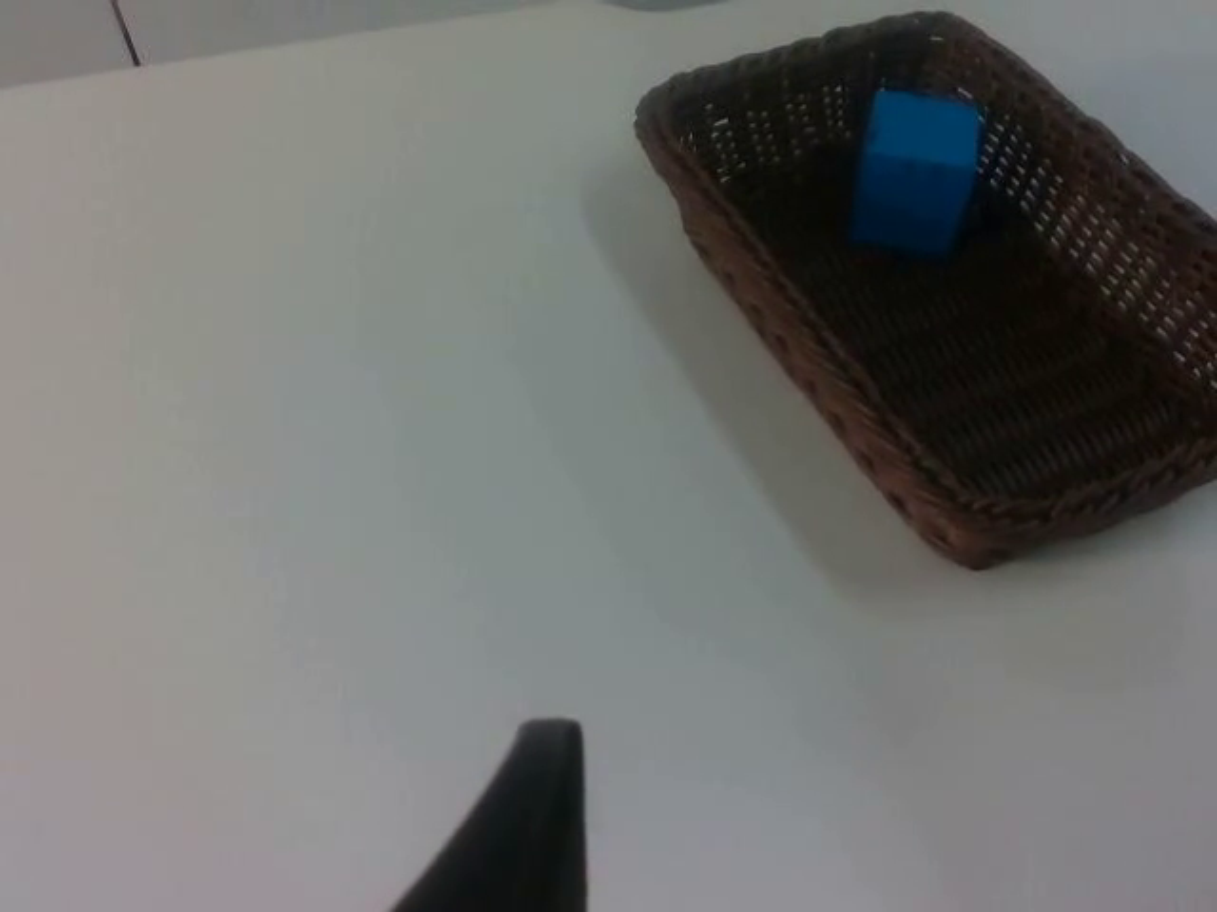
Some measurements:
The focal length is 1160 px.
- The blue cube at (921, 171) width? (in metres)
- 0.051 metres.
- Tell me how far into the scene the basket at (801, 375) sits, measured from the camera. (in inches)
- 20.1 inches.
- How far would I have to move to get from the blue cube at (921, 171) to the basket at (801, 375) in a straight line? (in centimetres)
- 10.8 centimetres.
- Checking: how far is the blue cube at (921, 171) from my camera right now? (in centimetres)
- 52.4 centimetres.
